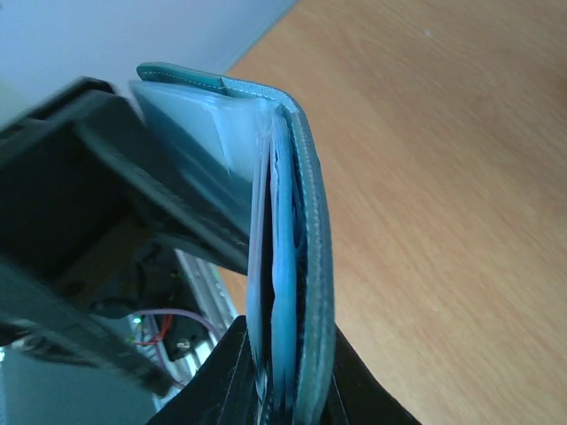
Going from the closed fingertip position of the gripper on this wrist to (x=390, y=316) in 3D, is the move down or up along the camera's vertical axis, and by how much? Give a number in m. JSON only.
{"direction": "down", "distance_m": 0.076}

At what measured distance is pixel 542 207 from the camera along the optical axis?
12.49 inches

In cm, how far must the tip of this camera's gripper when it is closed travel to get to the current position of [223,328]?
38.2

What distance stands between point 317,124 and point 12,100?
0.450 m

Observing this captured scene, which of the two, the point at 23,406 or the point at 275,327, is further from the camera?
the point at 23,406

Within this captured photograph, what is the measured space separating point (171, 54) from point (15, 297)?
0.567 m

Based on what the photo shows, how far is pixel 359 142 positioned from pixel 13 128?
358 millimetres

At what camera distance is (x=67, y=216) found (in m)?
0.133

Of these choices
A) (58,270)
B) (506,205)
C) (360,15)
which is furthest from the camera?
(360,15)

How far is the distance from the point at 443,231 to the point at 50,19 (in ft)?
1.813

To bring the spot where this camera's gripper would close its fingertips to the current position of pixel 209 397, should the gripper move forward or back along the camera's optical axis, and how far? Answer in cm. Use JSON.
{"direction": "back", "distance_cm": 4.1}

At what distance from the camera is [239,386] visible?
0.199ft

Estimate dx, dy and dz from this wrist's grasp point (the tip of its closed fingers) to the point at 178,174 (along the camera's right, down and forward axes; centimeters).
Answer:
(-3.5, -4.5, 2.1)

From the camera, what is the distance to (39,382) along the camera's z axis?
591mm

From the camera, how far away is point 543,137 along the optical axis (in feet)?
1.083

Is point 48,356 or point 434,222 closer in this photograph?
point 48,356

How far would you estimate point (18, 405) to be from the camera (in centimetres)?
60.3

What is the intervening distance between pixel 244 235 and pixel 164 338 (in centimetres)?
42.1

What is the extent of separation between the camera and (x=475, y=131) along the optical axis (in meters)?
0.361

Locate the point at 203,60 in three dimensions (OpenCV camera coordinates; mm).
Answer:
(-135, -260, 603)

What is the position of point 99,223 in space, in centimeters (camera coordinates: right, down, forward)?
(-7.7, 0.6, 14.7)

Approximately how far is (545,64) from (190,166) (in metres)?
0.388

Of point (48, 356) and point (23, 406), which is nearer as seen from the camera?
point (48, 356)

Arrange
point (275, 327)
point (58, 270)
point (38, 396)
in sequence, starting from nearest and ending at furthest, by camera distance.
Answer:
point (275, 327) → point (58, 270) → point (38, 396)

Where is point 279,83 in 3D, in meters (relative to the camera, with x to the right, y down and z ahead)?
(-0.002, -0.183, 0.503)

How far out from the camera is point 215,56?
1.991 feet

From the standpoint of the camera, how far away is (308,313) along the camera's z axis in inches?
2.70
